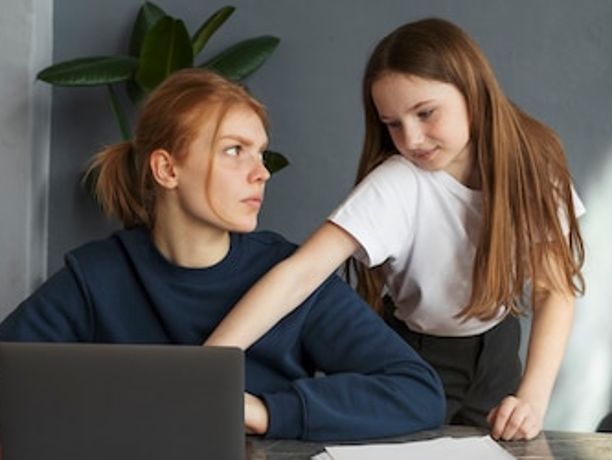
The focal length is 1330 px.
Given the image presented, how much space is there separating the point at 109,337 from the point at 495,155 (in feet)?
2.66

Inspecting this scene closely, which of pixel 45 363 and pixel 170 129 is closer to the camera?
pixel 45 363

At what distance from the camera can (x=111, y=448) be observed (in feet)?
5.06

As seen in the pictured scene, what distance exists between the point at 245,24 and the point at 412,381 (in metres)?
1.72

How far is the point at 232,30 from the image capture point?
3.40 meters

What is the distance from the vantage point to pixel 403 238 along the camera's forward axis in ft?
8.04

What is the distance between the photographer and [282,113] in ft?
11.2

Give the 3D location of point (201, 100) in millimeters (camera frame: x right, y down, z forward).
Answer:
(-163, -202, 2065)

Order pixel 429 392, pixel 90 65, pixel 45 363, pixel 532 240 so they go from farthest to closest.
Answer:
pixel 90 65 → pixel 532 240 → pixel 429 392 → pixel 45 363

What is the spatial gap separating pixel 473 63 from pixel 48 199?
145 cm

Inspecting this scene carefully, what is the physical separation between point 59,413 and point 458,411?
1.21 meters

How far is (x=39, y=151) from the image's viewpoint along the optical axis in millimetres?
3387

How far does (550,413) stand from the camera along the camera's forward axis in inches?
137

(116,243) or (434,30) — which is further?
(434,30)

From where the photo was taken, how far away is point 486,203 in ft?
7.82

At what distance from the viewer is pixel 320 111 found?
3415mm

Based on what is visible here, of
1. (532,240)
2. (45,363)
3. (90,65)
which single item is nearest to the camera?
(45,363)

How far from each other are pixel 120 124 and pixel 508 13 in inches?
39.9

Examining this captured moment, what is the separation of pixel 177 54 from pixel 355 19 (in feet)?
1.69

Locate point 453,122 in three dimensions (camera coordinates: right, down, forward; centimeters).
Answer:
(27, -20, 241)

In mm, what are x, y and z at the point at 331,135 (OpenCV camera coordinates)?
(66, -244, 3419)

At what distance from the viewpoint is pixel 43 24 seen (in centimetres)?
338

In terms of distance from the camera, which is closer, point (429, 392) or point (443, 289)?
point (429, 392)
